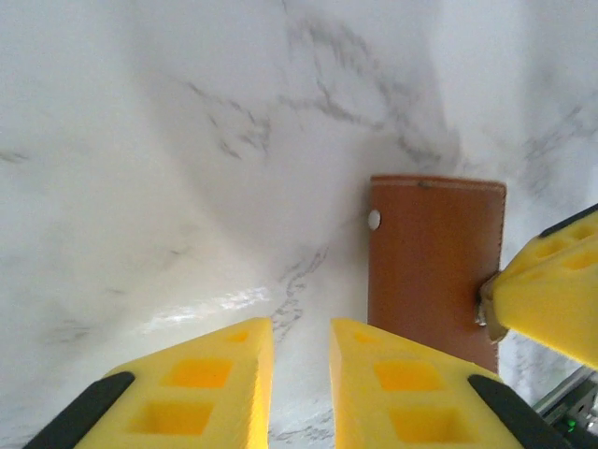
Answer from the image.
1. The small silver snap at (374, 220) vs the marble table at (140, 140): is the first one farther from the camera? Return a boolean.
true
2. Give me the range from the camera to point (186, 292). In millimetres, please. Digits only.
107
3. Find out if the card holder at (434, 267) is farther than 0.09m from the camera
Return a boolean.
true
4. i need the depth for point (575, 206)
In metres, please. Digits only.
0.265
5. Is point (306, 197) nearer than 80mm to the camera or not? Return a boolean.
false
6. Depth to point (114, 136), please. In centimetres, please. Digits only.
8.8
